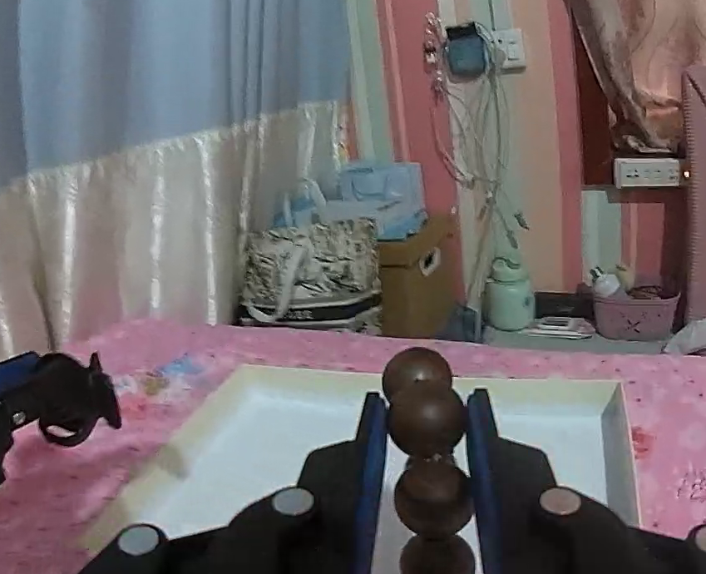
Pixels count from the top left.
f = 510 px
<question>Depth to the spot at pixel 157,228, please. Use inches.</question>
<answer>28.8</answer>
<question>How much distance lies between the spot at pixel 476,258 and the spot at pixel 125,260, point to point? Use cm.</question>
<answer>78.0</answer>
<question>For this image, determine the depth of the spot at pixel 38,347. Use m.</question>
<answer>0.591</answer>
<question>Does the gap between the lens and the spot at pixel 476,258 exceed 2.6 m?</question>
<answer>No.</answer>
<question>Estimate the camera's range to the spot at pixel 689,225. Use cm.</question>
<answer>81.6</answer>
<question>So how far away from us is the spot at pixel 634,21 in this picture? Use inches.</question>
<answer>31.9</answer>
